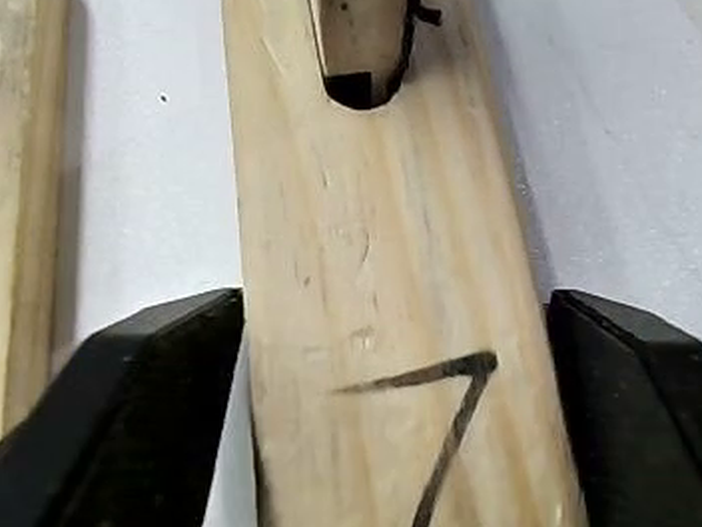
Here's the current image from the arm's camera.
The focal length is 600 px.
> distance camera pixel column 172, row 2
13 cm.
> distance camera pixel column 332, row 468
8 cm.
> distance camera pixel column 292, row 116
10 cm.
